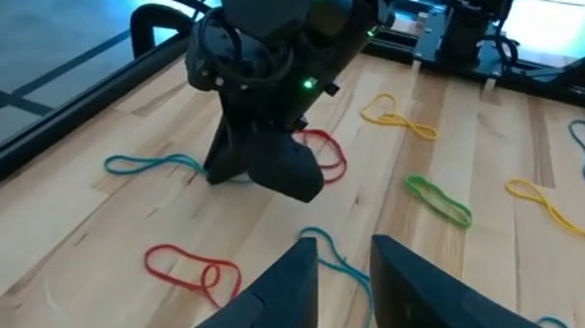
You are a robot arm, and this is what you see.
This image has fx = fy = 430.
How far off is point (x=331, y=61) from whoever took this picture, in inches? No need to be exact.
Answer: 13 in
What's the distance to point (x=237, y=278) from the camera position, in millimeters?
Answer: 326 mm
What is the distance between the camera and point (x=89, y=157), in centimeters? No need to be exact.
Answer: 42 cm
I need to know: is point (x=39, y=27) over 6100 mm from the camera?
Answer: No
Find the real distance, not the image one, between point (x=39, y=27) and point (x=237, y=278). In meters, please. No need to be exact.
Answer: 2.72 m
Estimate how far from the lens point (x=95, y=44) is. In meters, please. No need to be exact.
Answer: 2.41 m
